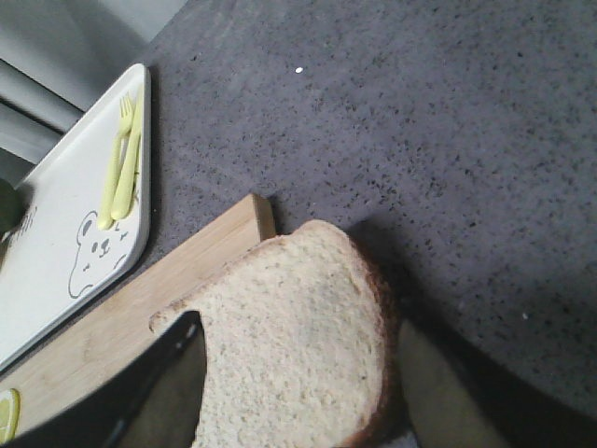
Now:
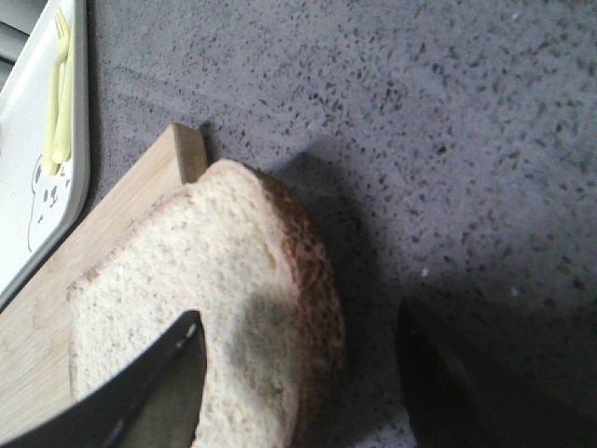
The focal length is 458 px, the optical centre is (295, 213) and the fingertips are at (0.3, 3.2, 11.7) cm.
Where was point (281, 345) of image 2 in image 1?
[366, 346]
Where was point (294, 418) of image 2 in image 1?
[378, 393]
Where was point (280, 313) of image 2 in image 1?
[365, 324]
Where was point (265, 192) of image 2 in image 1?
[351, 242]
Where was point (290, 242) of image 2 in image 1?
[372, 276]
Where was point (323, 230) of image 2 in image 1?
[385, 273]
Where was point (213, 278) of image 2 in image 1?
[305, 302]
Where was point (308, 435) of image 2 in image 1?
[388, 405]
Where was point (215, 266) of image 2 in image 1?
[308, 294]
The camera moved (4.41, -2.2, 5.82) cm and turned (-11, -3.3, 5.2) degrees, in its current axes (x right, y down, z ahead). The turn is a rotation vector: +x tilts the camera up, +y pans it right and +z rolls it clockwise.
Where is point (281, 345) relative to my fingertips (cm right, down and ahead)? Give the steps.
In image 1: (366, 346)
Lens distortion: small
Without the rotation = (366, 346) rotated by (11, 3.3, -5.2) degrees = (398, 248)
Disparity in x = 398 - 281 = 117 px
Pixels from centre = 398 - 295 = 103 px
Depth = (focal length · move right - pixels from centre · move ahead) / disparity = (458 · 4.41 - 103 · 5.82) / 117 = (2019.78 - 599.46) / 117 = 1420.32 / 117 = 12.1 cm
Right of the camera = (x - centre x) · depth / focal length = (281 - 295) · 12.1 / 458 = -0.4 cm
Down from the camera = (y - centre y) · depth / focal length = (345 - 213) · 12.1 / 458 = 3.5 cm
Offset = (right, down, depth) - fingertips = (-0.4, 3.5, 12.1) - (0.3, 3.2, 11.7) = (-0.7, 0.3, 0.4) cm
Between the fingers? yes
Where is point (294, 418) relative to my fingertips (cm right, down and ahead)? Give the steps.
In image 1: (378, 393)
Lens distortion: small
Without the rotation = (378, 393) rotated by (11, 3.3, -5.2) degrees = (412, 290)
Disparity in y = 290 - 418 = -128 px
Pixels from centre = 290 - 213 = 77 px
Depth = (focal length · move down - pixels from centre · move ahead) / disparity = (458 · (-2.2) - 77 · 5.82) / (-128) = (-1007.6 - 448.14) / (-128) = -1455.74 / (-128) = 11.4 cm
Right of the camera = (x - centre x) · depth / focal length = (294 - 295) · 11.4 / 458 = 0.0 cm
Down from the camera = (y - centre y) · depth / focal length = (418 - 213) · 11.4 / 458 = 5.1 cm
Offset = (right, down, depth) - fingertips = (0.0, 5.1, 11.4) - (0.3, 3.2, 11.7) = (-0.3, 1.9, -0.3) cm
Between the fingers? maybe
